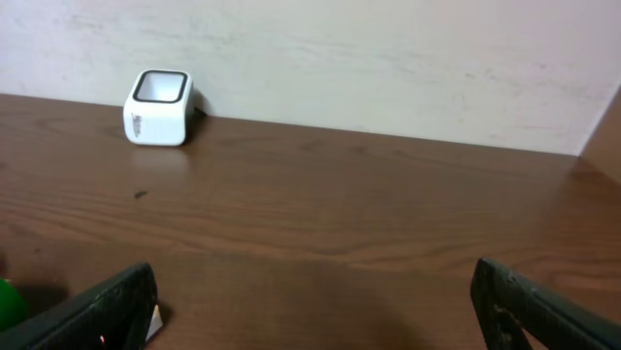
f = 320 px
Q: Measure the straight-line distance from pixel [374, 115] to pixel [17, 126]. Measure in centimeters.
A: approximately 59.5 cm
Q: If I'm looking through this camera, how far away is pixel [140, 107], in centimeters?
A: approximately 46.1 cm
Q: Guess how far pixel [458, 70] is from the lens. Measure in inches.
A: approximately 21.9 in
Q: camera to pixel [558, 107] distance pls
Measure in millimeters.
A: approximately 583 mm
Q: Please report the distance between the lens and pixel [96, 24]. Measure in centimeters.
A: approximately 53.8 cm
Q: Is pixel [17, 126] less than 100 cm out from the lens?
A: yes
